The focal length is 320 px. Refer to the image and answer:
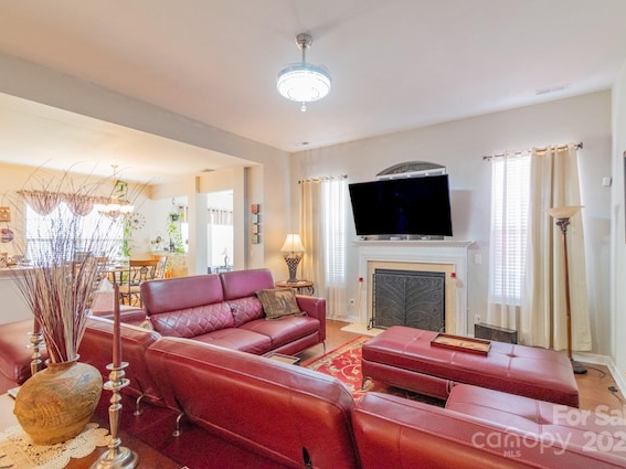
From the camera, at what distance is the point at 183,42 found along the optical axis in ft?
8.08

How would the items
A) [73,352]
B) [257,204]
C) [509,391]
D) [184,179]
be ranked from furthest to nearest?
[184,179], [257,204], [509,391], [73,352]

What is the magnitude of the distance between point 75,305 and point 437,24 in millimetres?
2699

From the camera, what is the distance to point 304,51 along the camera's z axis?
2.43m

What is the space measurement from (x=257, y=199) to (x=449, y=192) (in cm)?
291

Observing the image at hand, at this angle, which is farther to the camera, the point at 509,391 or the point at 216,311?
the point at 216,311

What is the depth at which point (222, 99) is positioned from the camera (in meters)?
3.48

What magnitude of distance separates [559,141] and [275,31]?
327 cm

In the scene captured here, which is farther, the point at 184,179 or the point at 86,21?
the point at 184,179

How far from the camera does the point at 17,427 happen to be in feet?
3.48

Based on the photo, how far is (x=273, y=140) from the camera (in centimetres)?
501

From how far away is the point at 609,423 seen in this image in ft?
4.97

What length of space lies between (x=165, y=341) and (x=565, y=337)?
13.1 ft

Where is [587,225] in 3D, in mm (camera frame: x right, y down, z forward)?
(2924, -94, 3399)

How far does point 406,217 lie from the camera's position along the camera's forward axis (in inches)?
170

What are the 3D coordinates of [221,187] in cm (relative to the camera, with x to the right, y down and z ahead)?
(-170, -88, 594)

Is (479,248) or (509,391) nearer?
(509,391)

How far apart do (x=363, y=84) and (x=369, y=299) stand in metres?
2.94

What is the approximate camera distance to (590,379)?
2993mm

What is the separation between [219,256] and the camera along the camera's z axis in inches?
336

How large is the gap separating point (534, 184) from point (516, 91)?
104 centimetres

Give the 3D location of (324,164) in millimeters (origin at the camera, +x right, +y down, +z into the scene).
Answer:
(183, -1169, 5375)

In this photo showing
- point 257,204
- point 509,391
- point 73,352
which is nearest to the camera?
point 73,352
